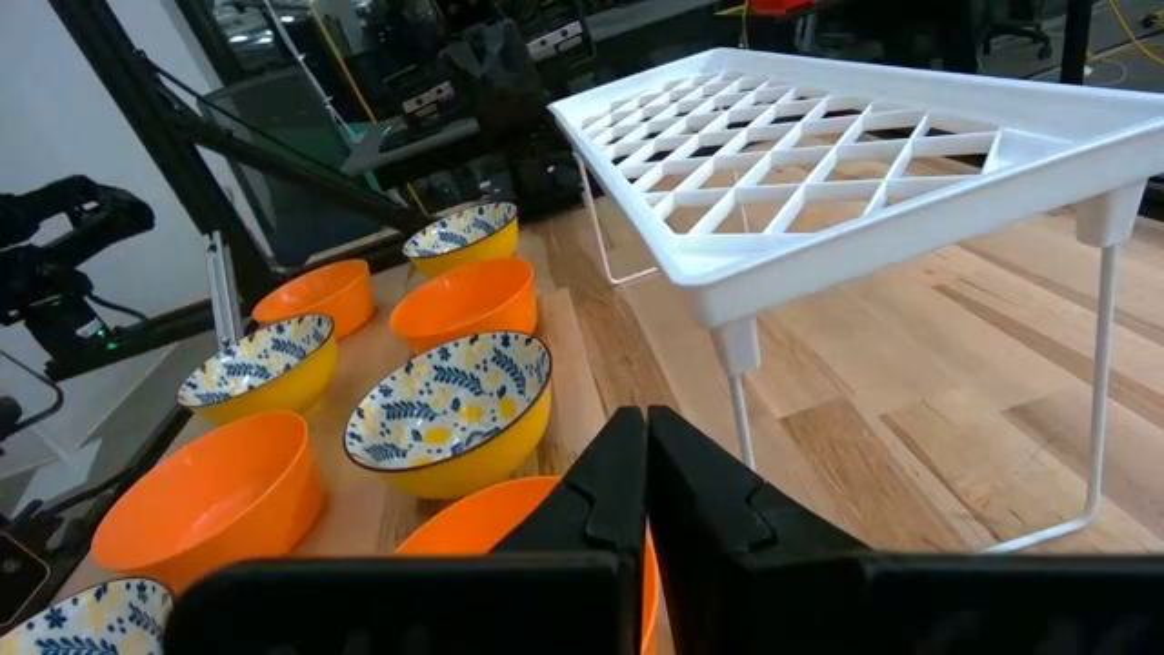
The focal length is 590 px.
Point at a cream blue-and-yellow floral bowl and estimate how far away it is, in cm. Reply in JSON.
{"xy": [446, 424], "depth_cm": 38.3}
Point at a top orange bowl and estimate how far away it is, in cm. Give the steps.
Pixel: (350, 310)
Endpoints: (269, 323), (371, 289)
Size in pixels = √((371 - 269)² + (323 - 289)²) = 108 px
Real size ≈ 10.7 cm
Distance = focal length · real size / size in pixels = 590 · 10.7 / 108 = 58.5 cm
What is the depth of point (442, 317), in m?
0.514
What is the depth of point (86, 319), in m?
0.744
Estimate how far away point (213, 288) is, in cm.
66.2
